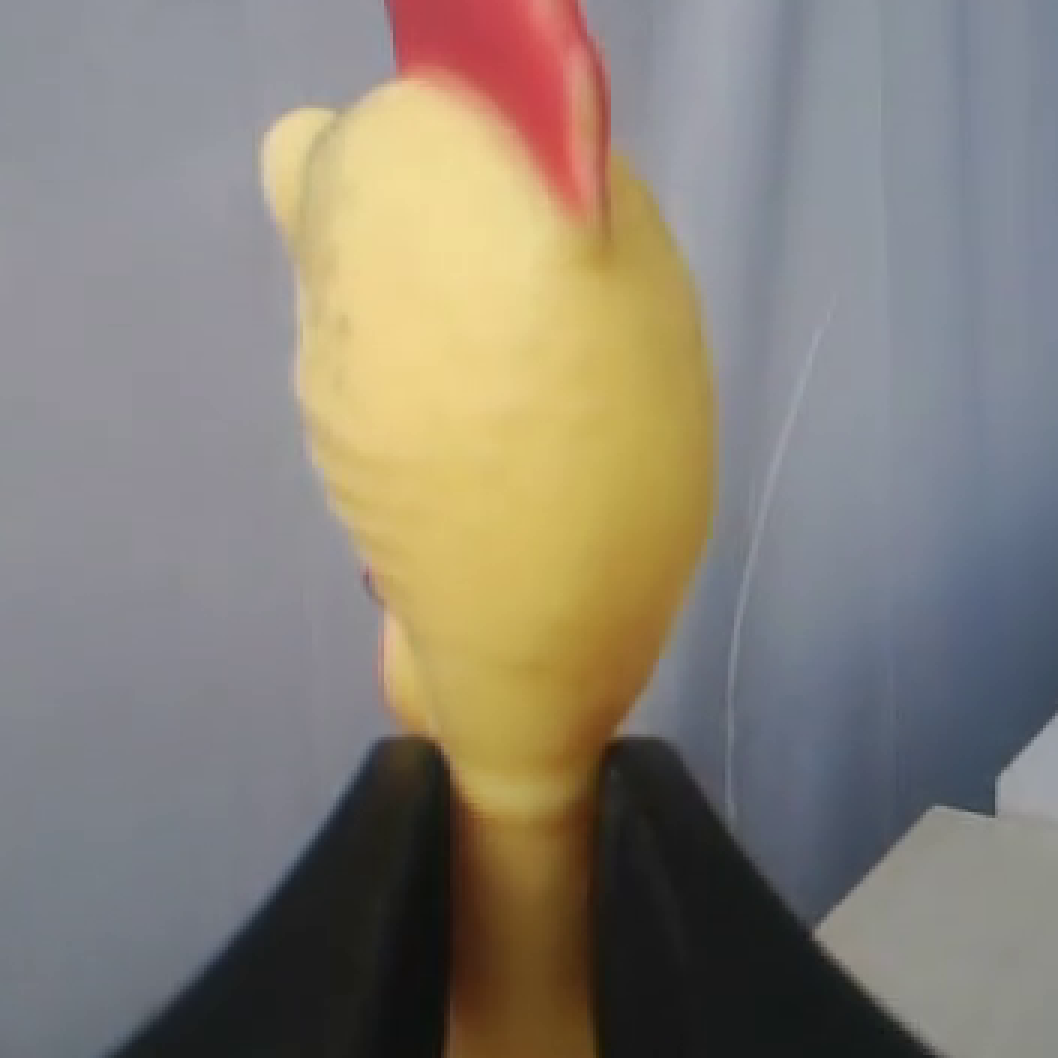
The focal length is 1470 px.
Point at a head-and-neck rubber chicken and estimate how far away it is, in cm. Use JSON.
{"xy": [505, 388], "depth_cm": 9.7}
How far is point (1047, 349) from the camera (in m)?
1.133
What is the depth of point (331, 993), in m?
0.079
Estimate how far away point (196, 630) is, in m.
0.517
